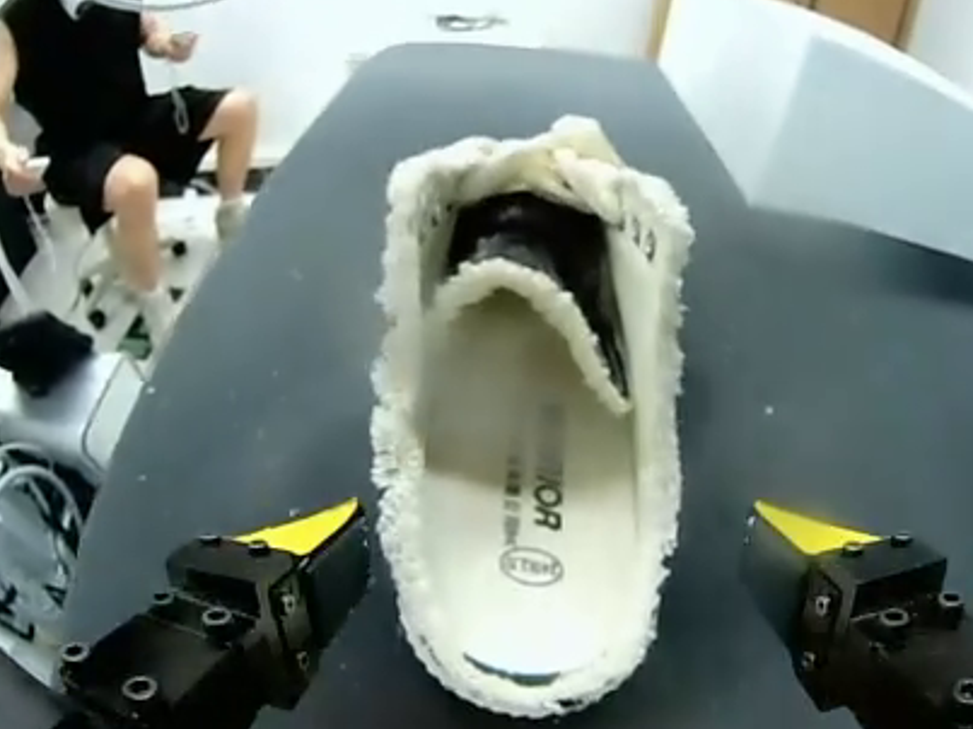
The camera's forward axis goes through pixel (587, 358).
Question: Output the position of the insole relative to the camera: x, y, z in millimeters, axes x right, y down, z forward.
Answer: (-9, 39, 153)

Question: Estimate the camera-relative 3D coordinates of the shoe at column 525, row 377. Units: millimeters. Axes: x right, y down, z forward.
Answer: (-12, 14, 170)

